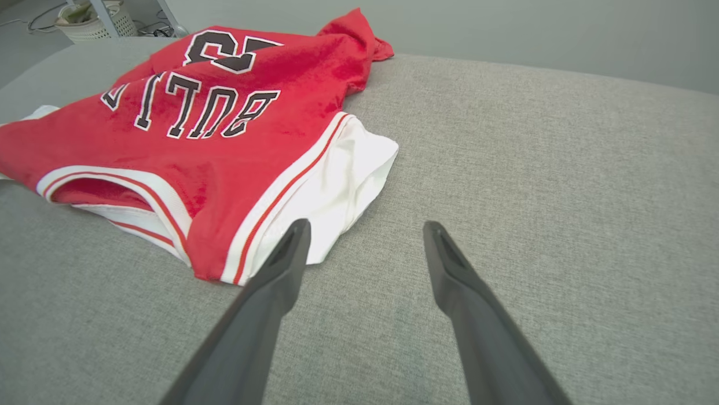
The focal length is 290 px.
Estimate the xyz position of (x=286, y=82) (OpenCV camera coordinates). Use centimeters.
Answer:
(-7.5, -12.3, 28.7)

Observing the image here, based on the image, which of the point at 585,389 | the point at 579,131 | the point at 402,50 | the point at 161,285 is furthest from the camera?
the point at 402,50

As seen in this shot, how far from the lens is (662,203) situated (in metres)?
0.199

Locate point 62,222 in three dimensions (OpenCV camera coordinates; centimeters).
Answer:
(-25.6, 1.7, 23.0)

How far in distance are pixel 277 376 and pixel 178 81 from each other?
263mm

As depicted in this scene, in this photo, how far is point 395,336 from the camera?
164mm

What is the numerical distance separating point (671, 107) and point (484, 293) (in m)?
0.345

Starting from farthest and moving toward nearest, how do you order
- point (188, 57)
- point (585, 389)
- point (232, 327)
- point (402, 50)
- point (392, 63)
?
point (402, 50), point (392, 63), point (188, 57), point (585, 389), point (232, 327)

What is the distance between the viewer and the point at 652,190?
0.205m

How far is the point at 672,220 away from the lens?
0.191m

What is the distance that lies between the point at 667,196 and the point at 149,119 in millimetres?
440

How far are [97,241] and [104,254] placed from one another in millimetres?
16

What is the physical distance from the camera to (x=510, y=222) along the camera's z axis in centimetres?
19.6

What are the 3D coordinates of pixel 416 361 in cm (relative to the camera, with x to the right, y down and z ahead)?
(3.2, 8.9, 15.7)

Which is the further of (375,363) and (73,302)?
(73,302)

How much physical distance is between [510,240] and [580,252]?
0.044m

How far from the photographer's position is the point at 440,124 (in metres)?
0.254

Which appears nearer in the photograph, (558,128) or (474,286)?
(474,286)

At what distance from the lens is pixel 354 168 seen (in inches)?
7.89

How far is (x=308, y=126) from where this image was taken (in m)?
0.250

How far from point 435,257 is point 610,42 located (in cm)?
52.0

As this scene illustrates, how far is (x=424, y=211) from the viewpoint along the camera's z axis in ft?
0.673

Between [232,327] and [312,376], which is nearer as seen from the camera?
[232,327]
